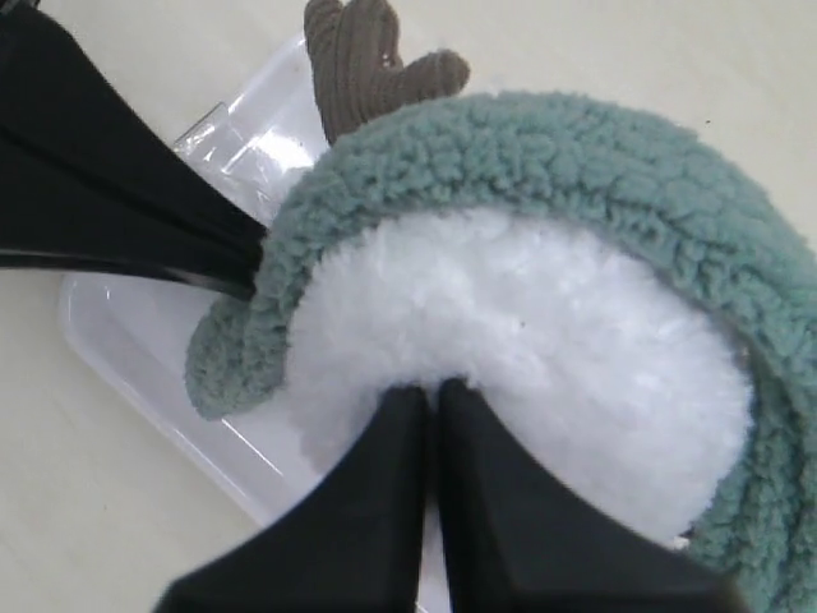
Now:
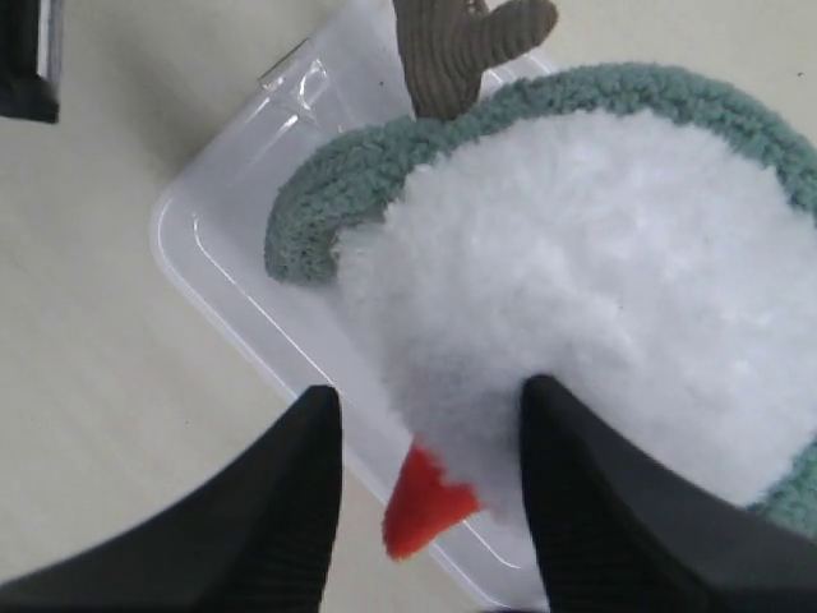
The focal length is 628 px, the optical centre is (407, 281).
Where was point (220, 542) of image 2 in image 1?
on the gripper
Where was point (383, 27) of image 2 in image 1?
[299, 89]
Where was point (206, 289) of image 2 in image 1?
[122, 364]
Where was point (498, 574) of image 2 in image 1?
out of view
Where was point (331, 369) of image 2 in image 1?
[258, 441]
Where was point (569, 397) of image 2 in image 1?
on the gripper
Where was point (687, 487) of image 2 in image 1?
on the gripper
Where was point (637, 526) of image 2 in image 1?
on the gripper
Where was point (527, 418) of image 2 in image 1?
on the gripper
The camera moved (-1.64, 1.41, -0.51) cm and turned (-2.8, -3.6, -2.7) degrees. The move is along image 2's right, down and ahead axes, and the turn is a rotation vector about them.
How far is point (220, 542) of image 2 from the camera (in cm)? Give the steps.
Same point in image 1: it moves with the camera, so can't triangulate
Depth by eye ≈ 6.5 cm
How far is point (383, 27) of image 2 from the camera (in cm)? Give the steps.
Same point in image 1: (299, 89)
Lens distortion: small
Without the rotation = (299, 89) rotated by (2.8, 3.6, 2.7) degrees = (348, 53)
Shift in x = 348 - 383 = -35 px
Pixels from centre = 348 - 407 = -59 px
Depth = (focal length · move right - pixels from centre · move ahead) / shift = (628 · (-1.64) - (-59) · (-0.51)) / (-35) = (-1029.92 - 30.09) / (-35) = -1060.01 / (-35) = 30.3 cm
